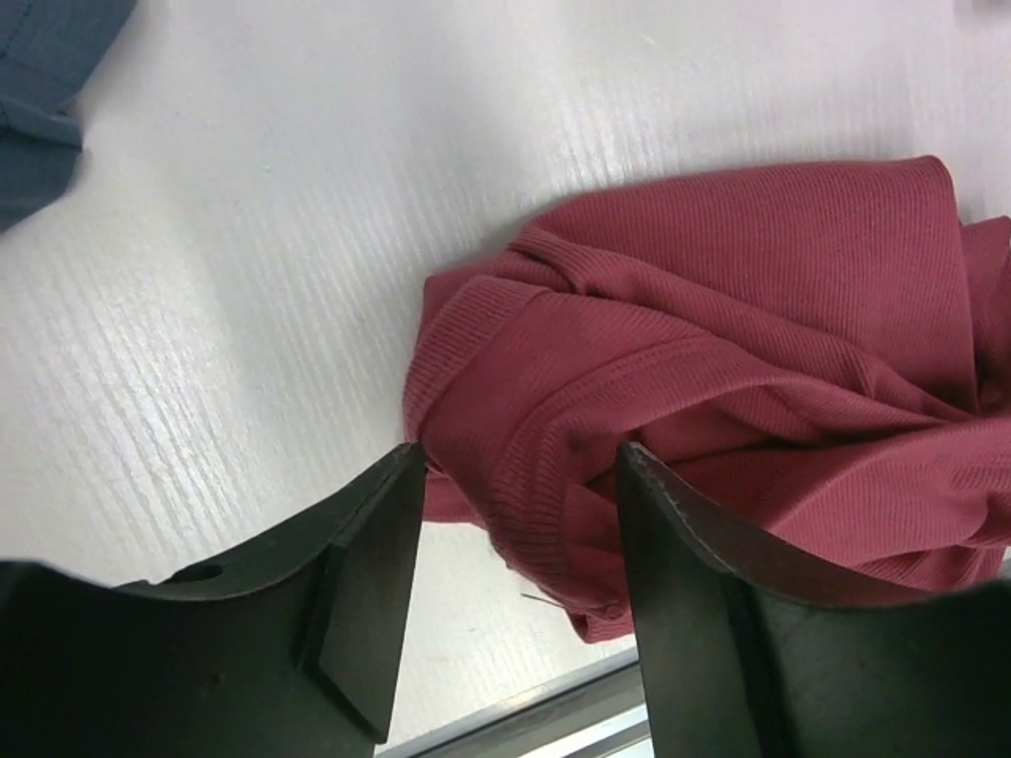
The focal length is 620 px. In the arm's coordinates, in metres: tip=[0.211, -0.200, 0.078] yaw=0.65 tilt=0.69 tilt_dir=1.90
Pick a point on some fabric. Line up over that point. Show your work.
Fabric: pixel (792, 327)
Going straight down, the gripper lands at: (505, 442)
Offset right in the picture ≈ 0.091 m
Offset up in the picture ≈ 0.025 m
Picture right, in the arm's axes = (cos(yaw), sin(yaw)) = (cos(0.65), sin(0.65)) = (0.796, 0.605)
Picture up, in the arm's axes = (-sin(yaw), cos(yaw)) = (-0.605, 0.796)
Move = offset right * picture right + offset up * picture up = 0.091 * (0.796, 0.605) + 0.025 * (-0.605, 0.796) = (0.057, 0.075) m
Target = tip + move = (0.211, -0.200) + (0.057, 0.075) = (0.268, -0.125) m
Length of the move = sqrt(0.057^2 + 0.075^2) = 0.094 m
Lined up before the move (within 0.02 m)? 0.094 >= 0.02, so no
